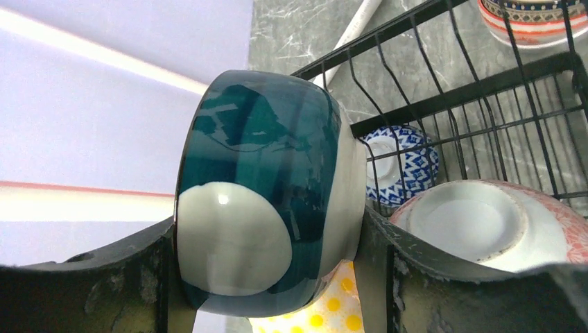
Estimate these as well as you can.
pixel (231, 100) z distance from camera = 10.1 cm
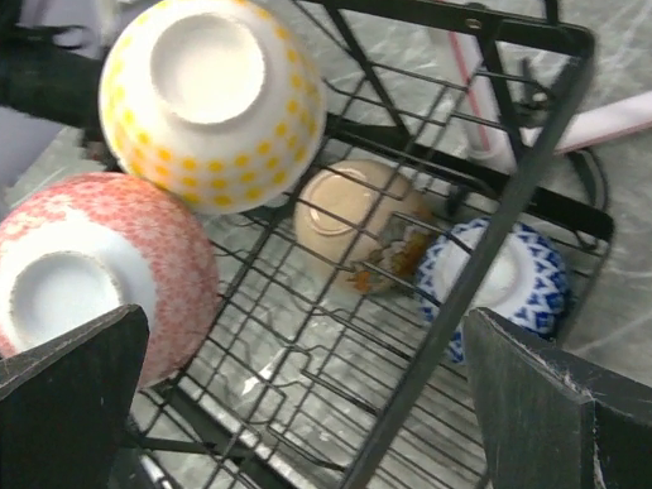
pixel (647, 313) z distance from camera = 38.8 cm
